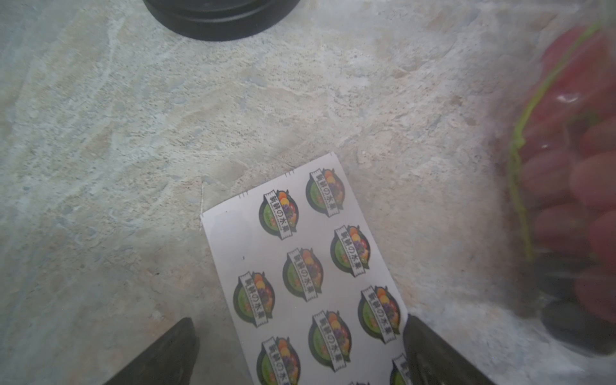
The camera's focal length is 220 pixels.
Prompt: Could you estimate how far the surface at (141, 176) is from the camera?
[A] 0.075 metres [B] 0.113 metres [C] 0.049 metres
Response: [B] 0.113 metres

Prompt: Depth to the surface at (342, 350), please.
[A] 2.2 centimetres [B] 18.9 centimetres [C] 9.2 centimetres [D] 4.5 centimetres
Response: [C] 9.2 centimetres

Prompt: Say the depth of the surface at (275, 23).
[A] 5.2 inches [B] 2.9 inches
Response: [A] 5.2 inches

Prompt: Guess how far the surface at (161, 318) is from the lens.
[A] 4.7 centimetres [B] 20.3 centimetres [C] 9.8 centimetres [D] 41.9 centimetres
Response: [C] 9.8 centimetres

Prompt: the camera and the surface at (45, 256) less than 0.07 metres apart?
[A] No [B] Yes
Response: [A] No

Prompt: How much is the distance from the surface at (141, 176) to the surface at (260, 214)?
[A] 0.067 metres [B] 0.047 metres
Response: [A] 0.067 metres

